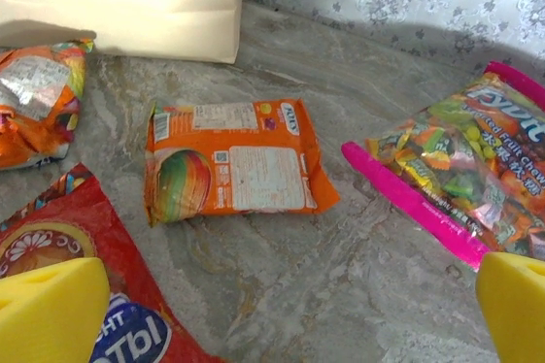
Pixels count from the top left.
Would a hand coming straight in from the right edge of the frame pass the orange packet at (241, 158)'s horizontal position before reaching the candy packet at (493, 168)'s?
no
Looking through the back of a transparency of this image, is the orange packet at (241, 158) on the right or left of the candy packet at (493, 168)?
right
